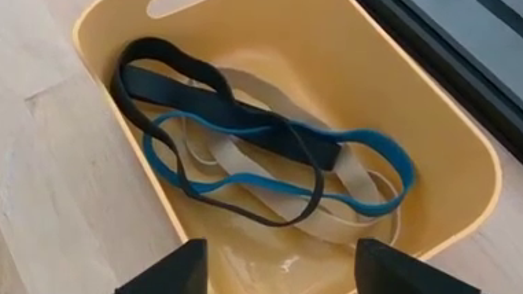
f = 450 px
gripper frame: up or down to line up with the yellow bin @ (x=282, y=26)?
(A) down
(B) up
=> B
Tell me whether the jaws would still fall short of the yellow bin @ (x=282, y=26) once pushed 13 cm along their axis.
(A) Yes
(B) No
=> A
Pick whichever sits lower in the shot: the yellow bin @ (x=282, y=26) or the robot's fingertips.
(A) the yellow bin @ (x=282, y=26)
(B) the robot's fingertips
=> B
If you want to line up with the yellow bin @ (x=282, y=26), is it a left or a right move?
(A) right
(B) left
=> A
